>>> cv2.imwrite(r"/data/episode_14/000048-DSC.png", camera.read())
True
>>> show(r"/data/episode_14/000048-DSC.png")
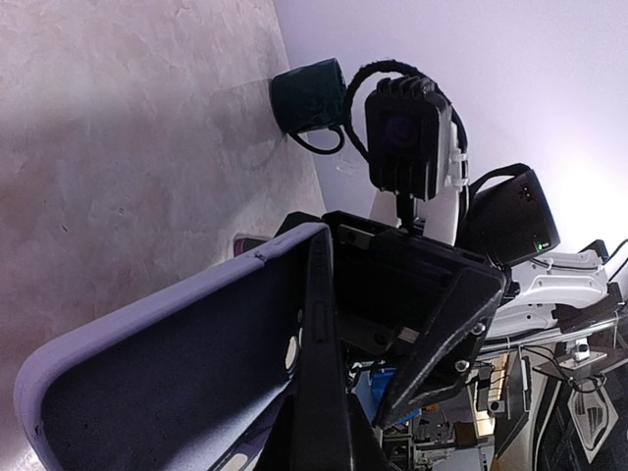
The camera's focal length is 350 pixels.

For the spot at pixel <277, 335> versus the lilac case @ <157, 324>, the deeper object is the spot at pixel <277, 335>.
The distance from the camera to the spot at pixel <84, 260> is 12.7 cm.
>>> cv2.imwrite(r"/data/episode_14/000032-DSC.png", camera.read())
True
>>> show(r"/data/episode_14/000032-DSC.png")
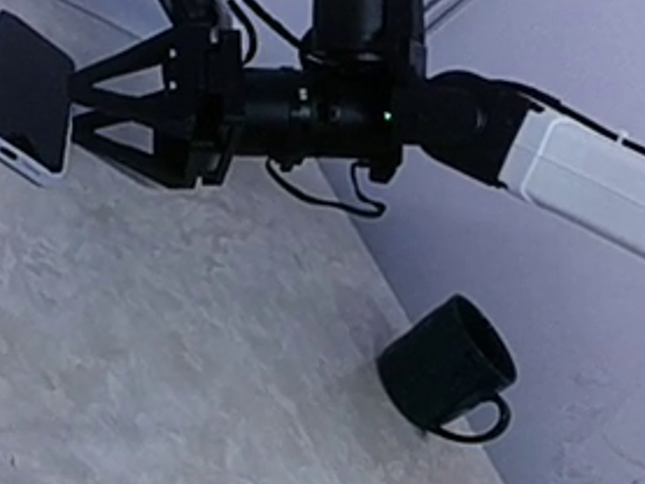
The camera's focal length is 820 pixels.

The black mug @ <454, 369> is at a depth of 64.4 cm.
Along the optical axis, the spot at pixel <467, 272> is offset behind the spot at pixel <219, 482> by 47.5 cm.
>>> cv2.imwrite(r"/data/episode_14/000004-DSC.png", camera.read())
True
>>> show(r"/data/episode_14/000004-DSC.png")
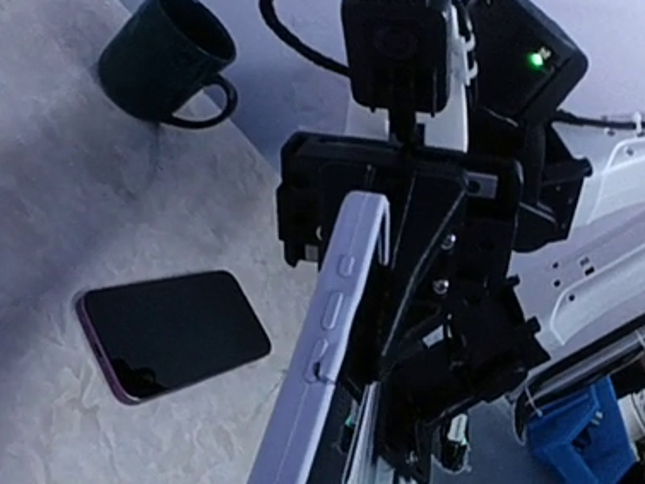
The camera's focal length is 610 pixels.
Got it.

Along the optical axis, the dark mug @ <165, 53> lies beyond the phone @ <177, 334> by 7.6 cm.
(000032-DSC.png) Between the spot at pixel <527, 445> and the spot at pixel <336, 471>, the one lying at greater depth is the spot at pixel <527, 445>.
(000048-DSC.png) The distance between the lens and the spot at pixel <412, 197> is 15.5 cm.
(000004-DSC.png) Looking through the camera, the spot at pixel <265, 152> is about 69.7 cm away.
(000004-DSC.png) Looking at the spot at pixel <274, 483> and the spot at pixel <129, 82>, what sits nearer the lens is the spot at pixel <274, 483>.
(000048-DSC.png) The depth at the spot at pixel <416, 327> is 17.2 cm.
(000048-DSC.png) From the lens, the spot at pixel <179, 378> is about 8.9 cm away.
